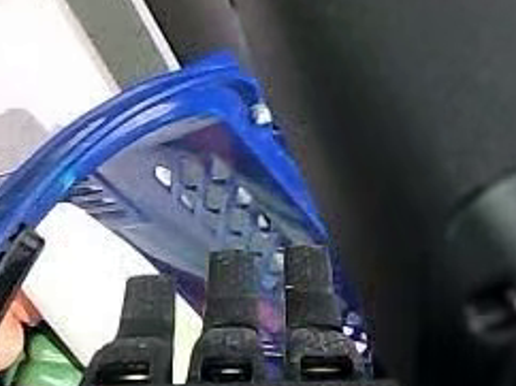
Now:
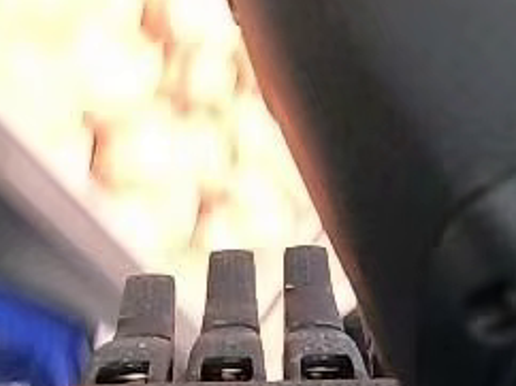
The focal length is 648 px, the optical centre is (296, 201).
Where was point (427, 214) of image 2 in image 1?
on the gripper
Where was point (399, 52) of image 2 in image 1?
on the gripper
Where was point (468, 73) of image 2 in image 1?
on the gripper
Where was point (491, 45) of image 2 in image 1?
on the gripper
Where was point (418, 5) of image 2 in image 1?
on the gripper
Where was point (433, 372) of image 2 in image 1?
on the gripper
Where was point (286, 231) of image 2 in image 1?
out of view
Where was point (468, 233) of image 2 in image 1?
on the gripper
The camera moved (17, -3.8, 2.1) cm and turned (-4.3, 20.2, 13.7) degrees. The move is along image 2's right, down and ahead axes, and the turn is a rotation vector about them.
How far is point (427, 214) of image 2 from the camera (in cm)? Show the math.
In image 1: it moves with the camera, so can't triangulate
Estimated depth: about 5.7 cm
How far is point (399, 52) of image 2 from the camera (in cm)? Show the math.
In image 1: it moves with the camera, so can't triangulate
Estimated depth: about 6.1 cm
